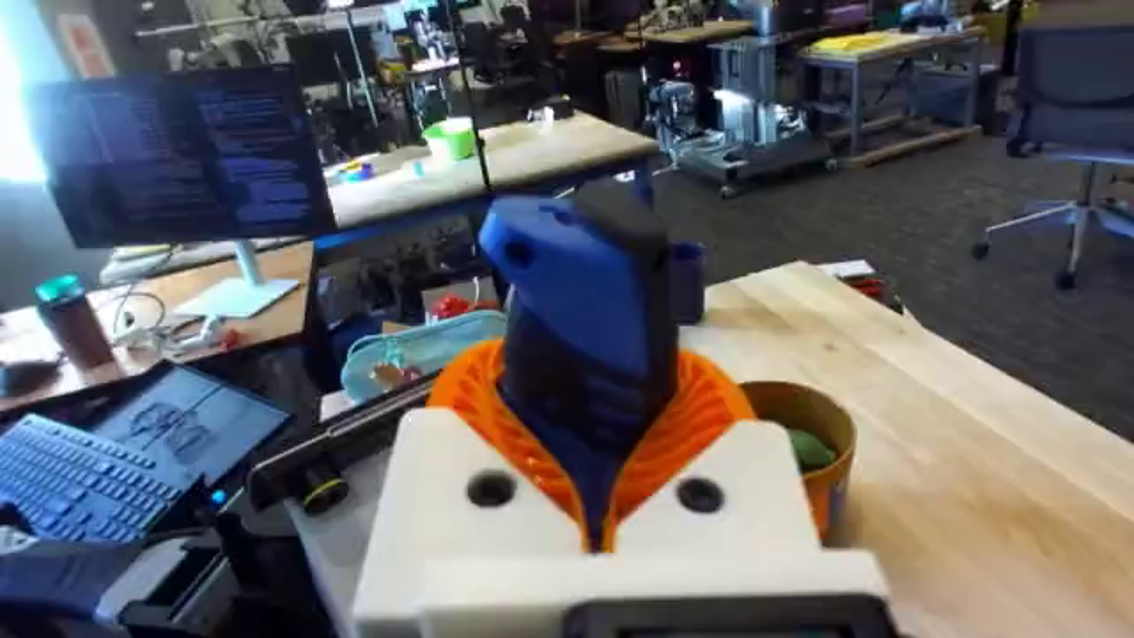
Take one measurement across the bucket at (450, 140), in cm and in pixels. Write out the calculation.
True size ≈ 17.1 cm
Edge pixels: (428, 144), (473, 135)
Apparent size = √((473 - 428)² + (144 - 135)²) = 46 px
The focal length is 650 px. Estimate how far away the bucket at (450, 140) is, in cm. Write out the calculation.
Distance = focal length · true size / apparent size = 650 · 17.1 / 46 = 241.6 cm
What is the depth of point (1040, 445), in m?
0.630
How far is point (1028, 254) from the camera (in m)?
2.549
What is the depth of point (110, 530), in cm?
71.8
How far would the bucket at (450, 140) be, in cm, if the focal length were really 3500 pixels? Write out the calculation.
Distance = focal length · true size / apparent size = 3500 · 17.1 / 46 = 1301.1 cm
